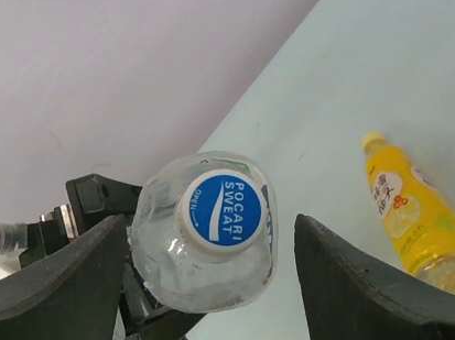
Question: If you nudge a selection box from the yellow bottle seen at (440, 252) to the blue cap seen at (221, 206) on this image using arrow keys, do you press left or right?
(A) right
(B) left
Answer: B

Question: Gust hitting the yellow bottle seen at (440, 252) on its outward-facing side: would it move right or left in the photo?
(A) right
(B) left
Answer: B

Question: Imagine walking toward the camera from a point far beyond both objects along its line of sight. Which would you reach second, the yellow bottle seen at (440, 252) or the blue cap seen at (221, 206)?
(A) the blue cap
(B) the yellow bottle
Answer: A

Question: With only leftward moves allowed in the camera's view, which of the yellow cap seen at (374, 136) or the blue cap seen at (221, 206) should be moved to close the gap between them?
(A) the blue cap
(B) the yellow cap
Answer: B

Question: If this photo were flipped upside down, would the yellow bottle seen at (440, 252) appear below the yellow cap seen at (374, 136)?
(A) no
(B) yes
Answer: A

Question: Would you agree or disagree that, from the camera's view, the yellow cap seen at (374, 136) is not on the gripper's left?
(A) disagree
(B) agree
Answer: B

